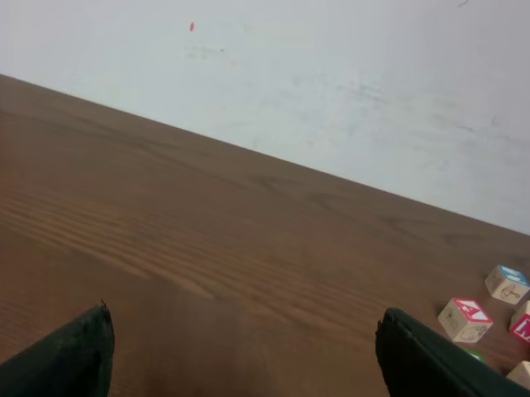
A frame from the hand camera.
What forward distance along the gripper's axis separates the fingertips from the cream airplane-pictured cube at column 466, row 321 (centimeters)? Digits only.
17.8
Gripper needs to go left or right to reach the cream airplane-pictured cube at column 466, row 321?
right
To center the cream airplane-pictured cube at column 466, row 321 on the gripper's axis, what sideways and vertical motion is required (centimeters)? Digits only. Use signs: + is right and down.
[20.7, 17.7]
